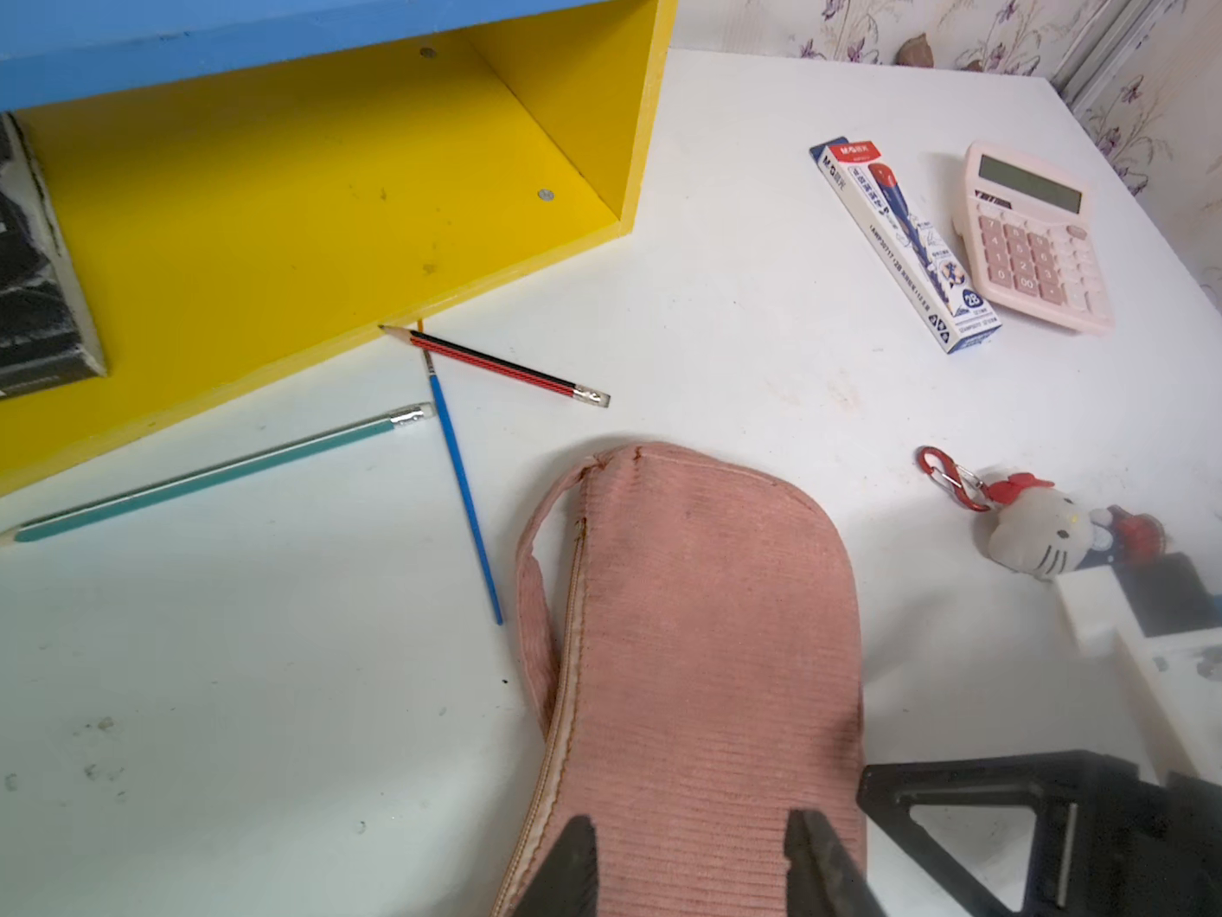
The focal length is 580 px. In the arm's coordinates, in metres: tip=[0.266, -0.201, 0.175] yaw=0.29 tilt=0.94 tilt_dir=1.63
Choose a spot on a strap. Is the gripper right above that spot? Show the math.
Strap: pixel (539, 654)
Spot straight below the gripper: (579, 816)
Gap right in the image ≈ -0.023 m
Gap up in the image ≈ 0.060 m
Image right, in the arm's axes = (cos(yaw), sin(yaw)) = (cos(0.29), sin(0.29)) = (0.958, 0.286)
Image up, in the arm's axes = (-sin(yaw), cos(yaw)) = (-0.286, 0.958)
Move = gap right · image right + gap up · image up = -0.023 · (0.958, 0.286) + 0.060 · (-0.286, 0.958) = (-0.039, 0.051) m
New position = tip + move = (0.266, -0.201) + (-0.039, 0.051) = (0.227, -0.150) m
Distance to move = √((-0.039)² + 0.051²) = 0.064 m
Lined up (within 0.02 m)? 0.064 ≥ 0.02, so no
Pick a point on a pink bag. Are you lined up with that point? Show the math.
Pink bag: pixel (694, 694)
Spot straight below the gripper: (579, 816)
Gap right in the image ≈ 0.044 m
Gap up in the image ≈ 0.045 m
Image right, in the arm's axes = (cos(yaw), sin(yaw)) = (cos(0.29), sin(0.29)) = (0.958, 0.286)
Image up, in the arm's axes = (-sin(yaw), cos(yaw)) = (-0.286, 0.958)
Move = gap right · image right + gap up · image up = 0.044 · (0.958, 0.286) + 0.045 · (-0.286, 0.958) = (0.029, 0.056) m
New position = tip + move = (0.266, -0.201) + (0.029, 0.056) = (0.295, -0.145) m
Distance to move = √(0.029² + 0.056²) = 0.063 m
Lined up (within 0.02 m)? 0.063 ≥ 0.02, so no
